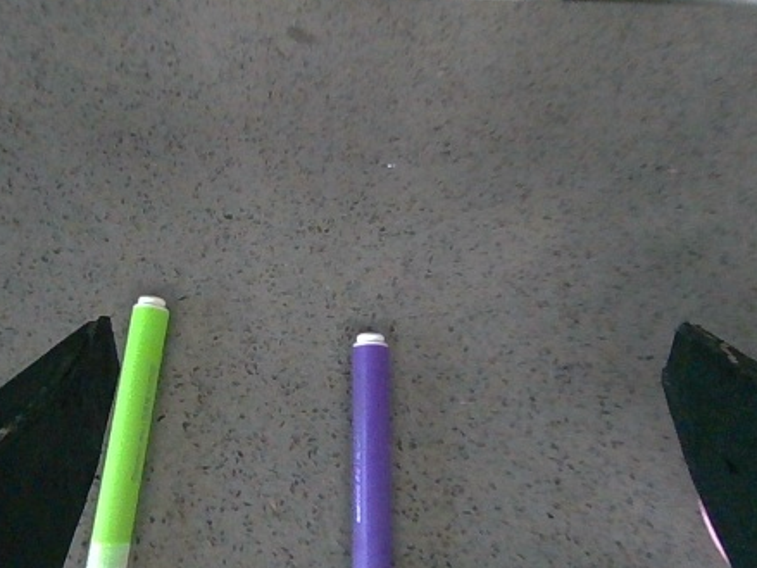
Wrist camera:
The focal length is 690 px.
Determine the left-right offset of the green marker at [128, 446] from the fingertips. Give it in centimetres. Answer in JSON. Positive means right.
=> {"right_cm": -8.7}
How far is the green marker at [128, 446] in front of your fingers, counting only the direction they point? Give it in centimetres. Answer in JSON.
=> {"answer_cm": 11.3}
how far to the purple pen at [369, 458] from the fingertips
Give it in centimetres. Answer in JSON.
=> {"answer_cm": 19.5}
